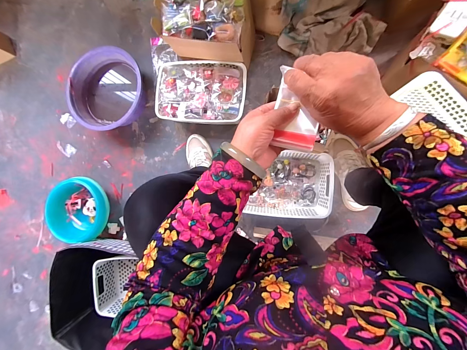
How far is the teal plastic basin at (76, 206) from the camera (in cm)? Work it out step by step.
Edges: (76, 176), (76, 243)
Physical size: about 25.5 cm
Size in pixels = 243 - 176 = 67 px
Focal length: about 220 px
Depth = focal length * physical size / size in pixels = 220 * 25.5 / 67 = 83.7 cm
